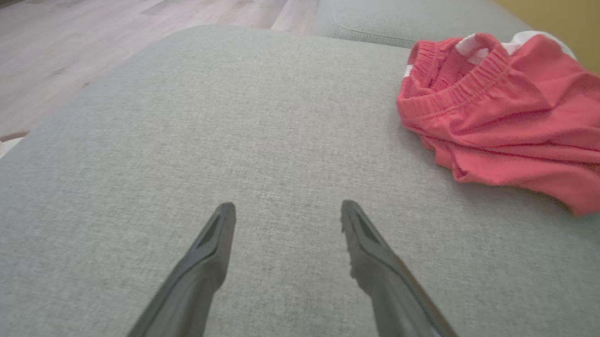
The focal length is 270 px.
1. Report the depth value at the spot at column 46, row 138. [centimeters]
approximately 20.0 cm
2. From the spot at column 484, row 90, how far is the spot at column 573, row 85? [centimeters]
approximately 7.8 cm
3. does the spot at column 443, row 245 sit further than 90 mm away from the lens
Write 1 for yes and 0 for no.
1
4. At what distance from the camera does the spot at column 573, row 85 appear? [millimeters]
approximately 194 mm
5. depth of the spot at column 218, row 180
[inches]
approximately 6.8 in
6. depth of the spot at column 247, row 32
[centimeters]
approximately 38.1 cm
